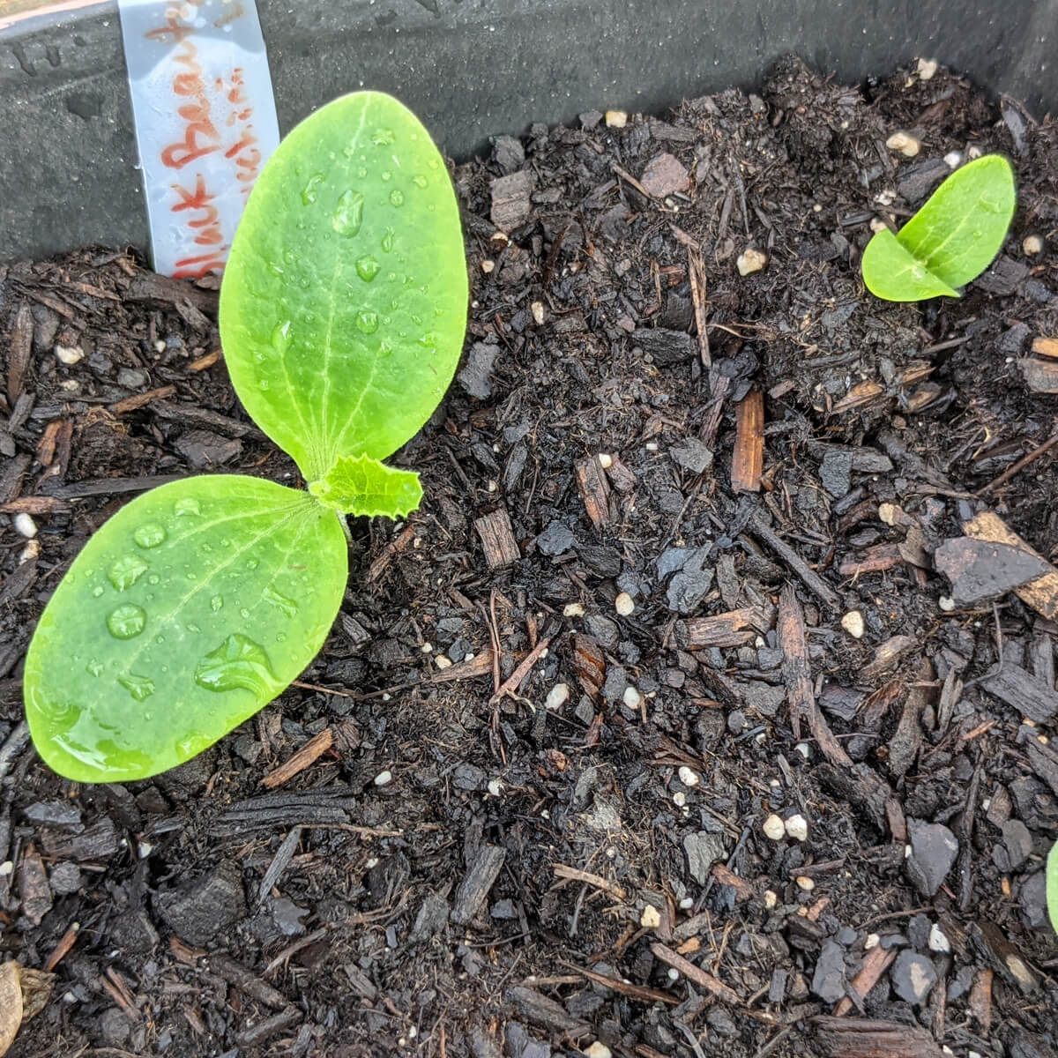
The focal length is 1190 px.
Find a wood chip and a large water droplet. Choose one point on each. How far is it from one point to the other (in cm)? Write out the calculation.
Wood chip: at (802, 679), depth: about 17.1 cm
Large water droplet: at (237, 667), depth: about 15.1 cm
Gap across the image: about 7.6 cm
Depth gap = 17.1 - 15.1 = 2.0 cm
Total distance = sqrt(gap across the image^2 + depth gap^2) = sqrt(7.6^2 + 2.0^2) = 7.9 cm
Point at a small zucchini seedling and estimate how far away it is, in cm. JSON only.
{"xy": [319, 398], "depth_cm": 16.5}
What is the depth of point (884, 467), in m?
0.18
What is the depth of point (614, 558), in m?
0.18
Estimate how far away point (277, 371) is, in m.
0.16
